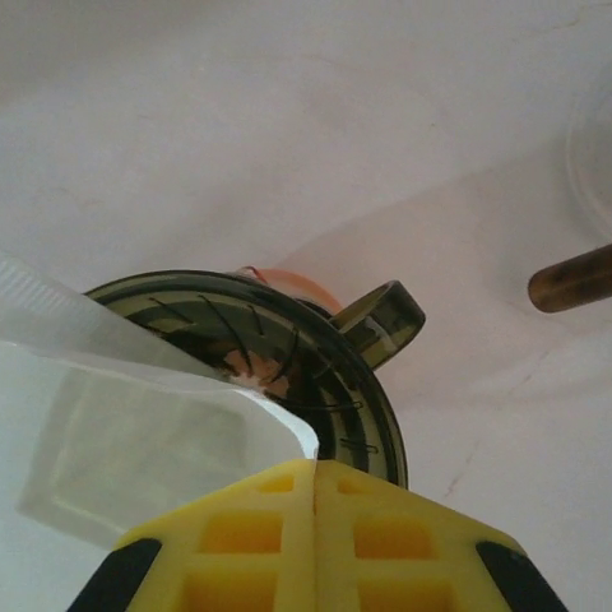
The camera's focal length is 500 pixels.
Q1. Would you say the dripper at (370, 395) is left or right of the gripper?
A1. right

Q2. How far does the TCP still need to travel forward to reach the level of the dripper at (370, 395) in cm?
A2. 2.9 centimetres

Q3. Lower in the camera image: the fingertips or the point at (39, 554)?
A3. the point at (39, 554)

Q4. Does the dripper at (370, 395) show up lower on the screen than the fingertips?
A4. no

